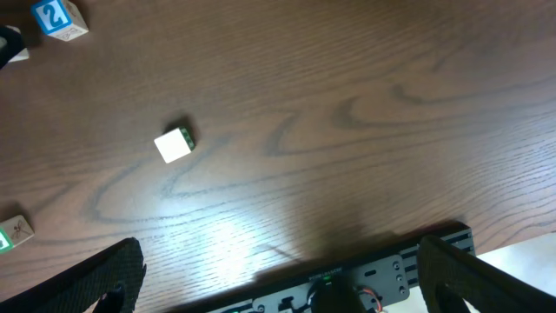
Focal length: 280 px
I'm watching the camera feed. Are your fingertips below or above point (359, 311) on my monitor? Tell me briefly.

In the photo, the fingertips are above point (359, 311).

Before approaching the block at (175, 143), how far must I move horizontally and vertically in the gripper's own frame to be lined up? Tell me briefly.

Go 11.1 cm to the left and 4.5 cm down.

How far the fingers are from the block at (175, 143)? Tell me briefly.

24.4 cm from the fingertips.

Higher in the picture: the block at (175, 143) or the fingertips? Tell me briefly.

The block at (175, 143) is higher in the picture.

